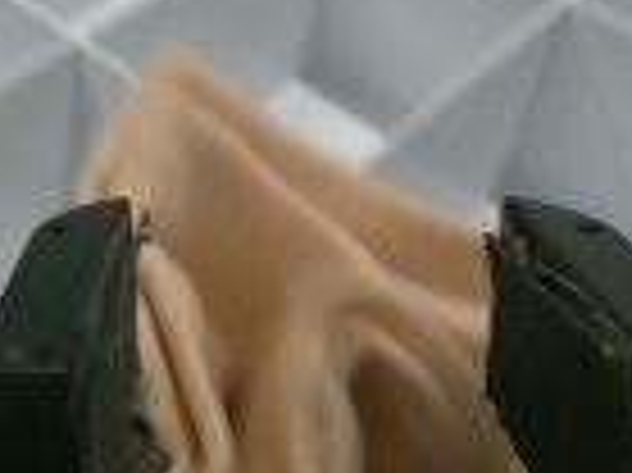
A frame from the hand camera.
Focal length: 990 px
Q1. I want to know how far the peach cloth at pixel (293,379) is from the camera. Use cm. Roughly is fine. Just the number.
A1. 11

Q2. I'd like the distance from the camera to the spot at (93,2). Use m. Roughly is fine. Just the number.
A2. 0.27

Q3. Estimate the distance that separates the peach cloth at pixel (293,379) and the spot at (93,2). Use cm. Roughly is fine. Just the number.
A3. 20

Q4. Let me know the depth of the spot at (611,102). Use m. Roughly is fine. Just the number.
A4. 0.21

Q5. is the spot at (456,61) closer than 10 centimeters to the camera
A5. No

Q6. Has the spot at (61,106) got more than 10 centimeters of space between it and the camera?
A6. Yes

